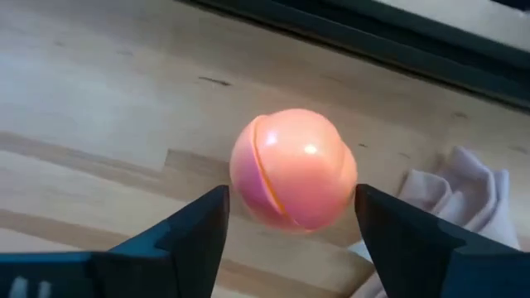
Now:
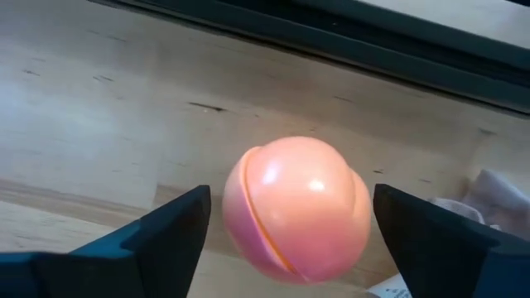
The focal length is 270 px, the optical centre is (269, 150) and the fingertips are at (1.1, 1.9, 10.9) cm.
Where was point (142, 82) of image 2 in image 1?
[159, 57]
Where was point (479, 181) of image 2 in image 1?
[451, 157]
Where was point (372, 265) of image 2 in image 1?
[351, 226]
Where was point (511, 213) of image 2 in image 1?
[476, 186]
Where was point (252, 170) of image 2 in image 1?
[261, 134]
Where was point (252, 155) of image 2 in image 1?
[260, 121]
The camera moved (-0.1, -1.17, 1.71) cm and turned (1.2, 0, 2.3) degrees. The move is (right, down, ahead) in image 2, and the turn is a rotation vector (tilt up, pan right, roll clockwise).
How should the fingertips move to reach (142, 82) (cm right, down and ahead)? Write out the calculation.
Same point in image 1: (159, 57)
Lens distortion: small
Corrected for the turn = (159, 57) rotated by (-1.2, 0, -2.3) degrees = (156, 68)
Parallax in x = 156 - 142 = 14 px
Pixels from centre = 156 - 269 = -113 px
Depth = (focal length × move right - pixels from centre × move ahead) / parallax = (270 × (-0.1) - (-113) × 1.71) / 14 = (-27 - (-193.23)) / 14 = 166.23 / 14 = 11.9 cm
Right of the camera = (x - centre x) × depth / focal length = (142 - 269) × 11.9 / 270 = -5.6 cm
Down from the camera = (y - centre y) × depth / focal length = (82 - 150) × 11.9 / 270 = -3.0 cm
Offset = (right, down, depth) - fingertips = (-5.6, -3.0, 11.9) - (1.1, 1.9, 10.9) = (-6.7, -4.9, 1.0) cm
Between the fingers? no
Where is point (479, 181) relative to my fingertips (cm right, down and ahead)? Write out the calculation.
Same point in image 1: (451, 157)
Lens distortion: small
Corrected for the turn = (451, 157) rotated by (-1.2, 0, -2.3) degrees = (451, 155)
Parallax in x = 451 - 479 = -28 px
Pixels from centre = 451 - 269 = 182 px
Depth = (focal length × move right - pixels from centre × move ahead) / parallax = (270 × (-0.1) - 182 × 1.71) / (-28) = (-27 - 311.22) / (-28) = -338.22 / (-28) = 12.1 cm
Right of the camera = (x - centre x) × depth / focal length = (479 - 269) × 12.1 / 270 = 9.4 cm
Down from the camera = (y - centre y) × depth / focal length = (181 - 150) × 12.1 / 270 = 1.4 cm
Offset = (right, down, depth) - fingertips = (9.4, 1.4, 12.1) - (1.1, 1.9, 10.9) = (8.3, -0.5, 1.2) cm
Between the fingers? no
